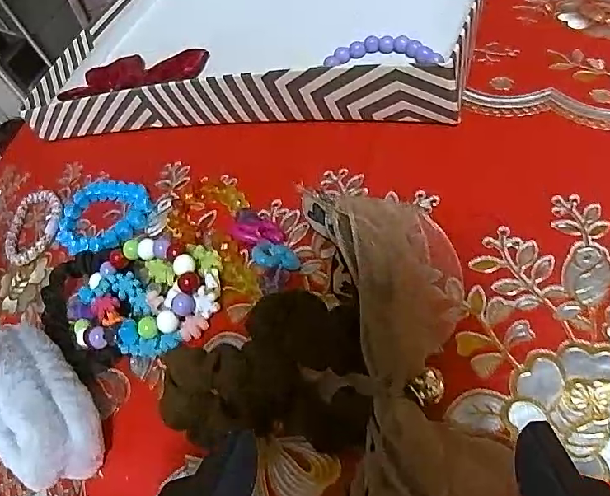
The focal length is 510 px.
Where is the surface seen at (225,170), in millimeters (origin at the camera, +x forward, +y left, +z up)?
(265, 42, 41)

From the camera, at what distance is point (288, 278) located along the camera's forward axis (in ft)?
0.696

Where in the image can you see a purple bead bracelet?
(382, 49)

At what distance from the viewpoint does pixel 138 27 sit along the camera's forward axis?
0.427 meters

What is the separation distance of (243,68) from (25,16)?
225.7 centimetres

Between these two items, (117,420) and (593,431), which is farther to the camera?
(117,420)

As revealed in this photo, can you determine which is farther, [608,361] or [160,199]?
[160,199]

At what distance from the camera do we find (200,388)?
0.550ft

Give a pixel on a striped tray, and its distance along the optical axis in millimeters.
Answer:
(251, 104), 261 millimeters

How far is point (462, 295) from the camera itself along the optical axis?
0.181m

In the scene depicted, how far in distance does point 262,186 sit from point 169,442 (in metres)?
0.127

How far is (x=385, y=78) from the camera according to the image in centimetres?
21.4

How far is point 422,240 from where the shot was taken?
5.86 inches

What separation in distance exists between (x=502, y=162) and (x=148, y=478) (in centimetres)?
20.0

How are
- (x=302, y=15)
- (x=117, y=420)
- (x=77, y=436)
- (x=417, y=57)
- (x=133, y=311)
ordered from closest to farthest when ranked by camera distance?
1. (x=77, y=436)
2. (x=117, y=420)
3. (x=133, y=311)
4. (x=417, y=57)
5. (x=302, y=15)

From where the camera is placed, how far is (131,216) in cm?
26.2

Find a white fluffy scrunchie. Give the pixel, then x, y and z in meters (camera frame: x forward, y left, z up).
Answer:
(36, 409), at (0.176, 0.110, -0.061)

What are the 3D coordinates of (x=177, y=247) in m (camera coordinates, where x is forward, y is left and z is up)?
(0.222, 0.057, 0.001)

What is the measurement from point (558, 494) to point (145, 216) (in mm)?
238

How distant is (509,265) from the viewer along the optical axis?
18.1cm

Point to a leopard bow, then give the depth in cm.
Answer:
(373, 361), 14.2 cm
